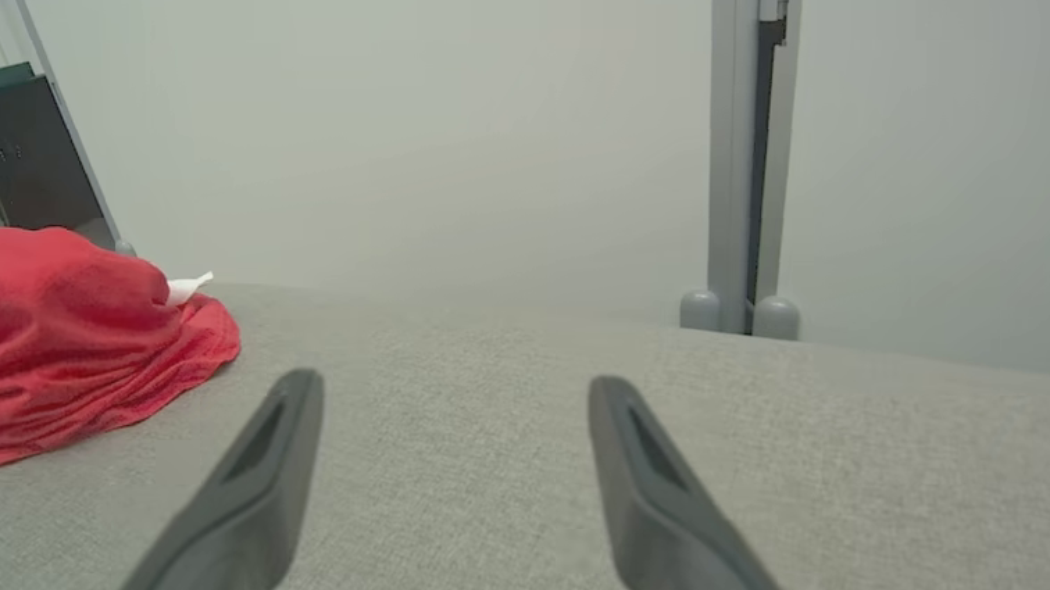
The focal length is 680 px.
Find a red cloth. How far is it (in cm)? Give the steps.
Location: (74, 350)
Edge pixels: (88, 240), (88, 436)
Size in pixels = 436 - 240 = 196 px
True size ≈ 10.6 cm
Distance from the camera = focal length · true size / size in pixels = 680 · 10.6 / 196 = 36.8 cm
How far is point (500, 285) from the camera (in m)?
0.813
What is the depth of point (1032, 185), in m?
0.502
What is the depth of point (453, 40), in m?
0.690
